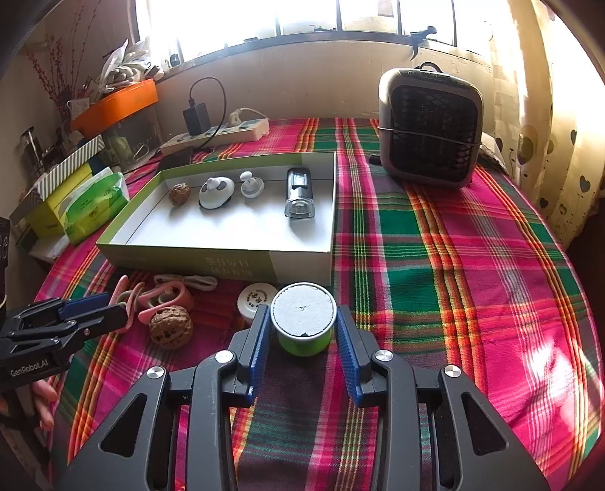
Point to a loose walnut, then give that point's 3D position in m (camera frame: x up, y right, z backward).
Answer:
(170, 327), at (-0.046, -0.082, -0.125)

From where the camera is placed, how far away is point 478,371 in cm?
10.0

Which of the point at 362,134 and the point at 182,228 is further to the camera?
the point at 362,134

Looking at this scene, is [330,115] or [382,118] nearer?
[382,118]

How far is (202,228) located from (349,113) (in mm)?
456

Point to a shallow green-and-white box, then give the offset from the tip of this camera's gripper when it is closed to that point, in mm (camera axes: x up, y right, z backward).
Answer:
(212, 260), offset (31, -64, -27)

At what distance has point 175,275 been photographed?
16.7 cm

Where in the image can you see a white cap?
(255, 300)

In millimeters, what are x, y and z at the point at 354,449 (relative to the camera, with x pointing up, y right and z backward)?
(-102, 28, -87)

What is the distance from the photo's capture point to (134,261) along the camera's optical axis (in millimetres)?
182

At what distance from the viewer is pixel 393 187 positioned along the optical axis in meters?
0.237

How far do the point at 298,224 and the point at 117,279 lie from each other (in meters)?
0.199

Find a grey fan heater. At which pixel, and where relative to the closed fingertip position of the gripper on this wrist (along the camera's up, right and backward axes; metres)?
(429,124), offset (0.167, 0.129, -0.054)

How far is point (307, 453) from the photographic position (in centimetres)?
8.8

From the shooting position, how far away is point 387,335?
0.130 metres

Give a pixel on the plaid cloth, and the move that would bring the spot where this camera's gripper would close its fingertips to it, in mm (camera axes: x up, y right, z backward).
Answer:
(454, 264), offset (28, 122, -28)

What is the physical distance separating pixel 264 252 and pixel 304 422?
103 mm

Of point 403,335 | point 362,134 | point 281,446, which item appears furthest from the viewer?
point 362,134

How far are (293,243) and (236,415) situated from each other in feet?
0.449

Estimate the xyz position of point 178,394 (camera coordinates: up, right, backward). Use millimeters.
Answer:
(-49, -43, -62)

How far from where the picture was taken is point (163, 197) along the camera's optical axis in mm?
282

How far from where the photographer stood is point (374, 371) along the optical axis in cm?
7.4
